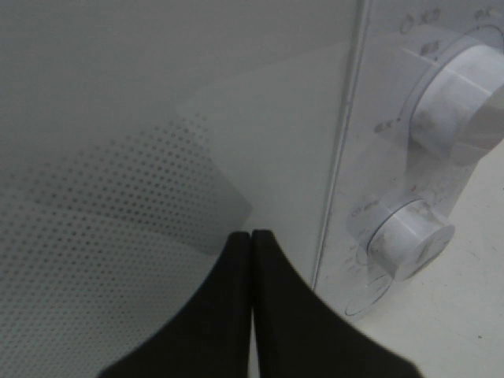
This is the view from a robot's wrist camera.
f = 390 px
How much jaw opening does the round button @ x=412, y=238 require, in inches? 1.4in
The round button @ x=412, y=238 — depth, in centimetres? 16.7cm
